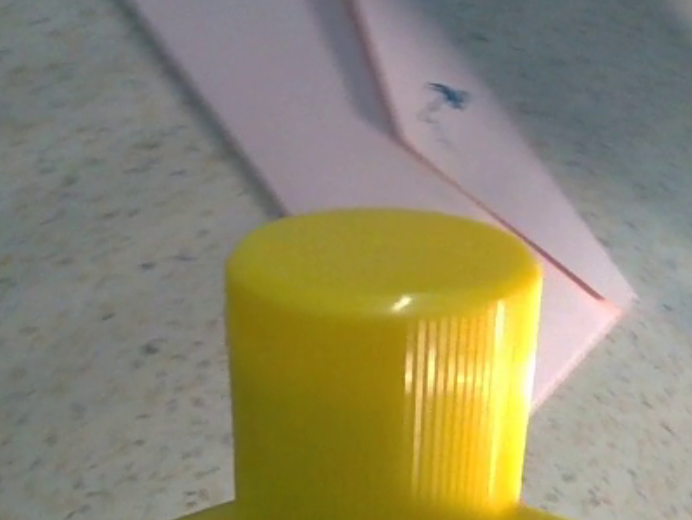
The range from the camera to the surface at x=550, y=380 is 25.9 cm.
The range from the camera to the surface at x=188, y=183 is 22.6 cm.
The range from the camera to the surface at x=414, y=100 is 26.9 cm.
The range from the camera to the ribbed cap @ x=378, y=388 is 4.4 cm.
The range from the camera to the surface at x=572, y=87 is 30.6 cm.
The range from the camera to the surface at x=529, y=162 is 28.3 cm.
